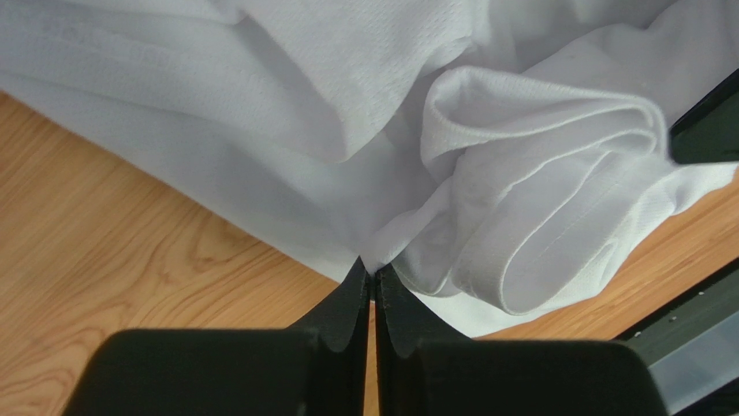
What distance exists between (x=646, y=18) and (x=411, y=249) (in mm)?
122

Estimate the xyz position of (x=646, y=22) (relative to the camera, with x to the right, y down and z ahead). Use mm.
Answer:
(101, -70, 138)

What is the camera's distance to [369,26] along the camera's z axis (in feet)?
0.36

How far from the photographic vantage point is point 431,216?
0.13 meters

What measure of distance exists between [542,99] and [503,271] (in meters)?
0.05

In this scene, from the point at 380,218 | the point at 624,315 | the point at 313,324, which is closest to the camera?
the point at 313,324

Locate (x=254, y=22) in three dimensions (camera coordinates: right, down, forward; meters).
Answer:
(-0.034, -0.053, 0.104)

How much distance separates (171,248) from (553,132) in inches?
5.47

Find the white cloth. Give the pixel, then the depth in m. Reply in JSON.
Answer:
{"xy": [347, 86], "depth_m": 0.114}

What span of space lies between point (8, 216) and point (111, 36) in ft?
0.22

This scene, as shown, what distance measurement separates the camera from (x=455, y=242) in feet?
0.41

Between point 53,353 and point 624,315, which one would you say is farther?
point 624,315

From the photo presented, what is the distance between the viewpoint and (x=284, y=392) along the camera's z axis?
30mm

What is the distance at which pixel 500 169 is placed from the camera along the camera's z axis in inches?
4.52

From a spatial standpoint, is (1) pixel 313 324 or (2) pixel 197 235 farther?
(2) pixel 197 235

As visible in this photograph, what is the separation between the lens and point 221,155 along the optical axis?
12.3 centimetres

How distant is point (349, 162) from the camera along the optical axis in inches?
5.45

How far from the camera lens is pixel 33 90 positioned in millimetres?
96
